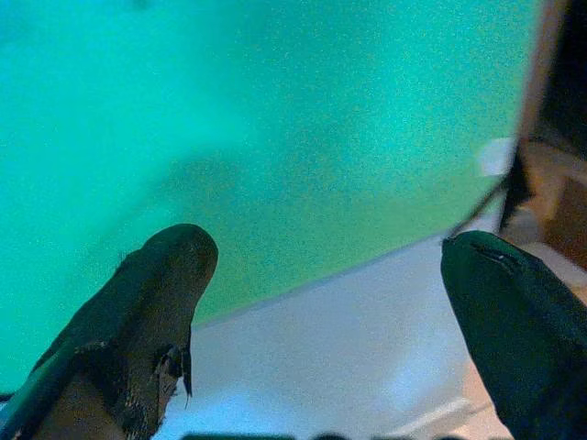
- From the camera, how far is point (397,44) in mm?
- 295 mm
- nearer the camera? point (215,43) or point (459,90)
- point (215,43)
- Which object has the greater depth, point (300,71) or point (293,238)?
- point (293,238)
- Are the camera and point (447,149) separated by more than 160 mm?
- yep
- Tell me how far into the scene point (230,93) sits, measured from the camera. I need it in mm.
- 273 mm
- Please give distance of point (215,43) from point (459,90). I need it in mm.
- 218 mm
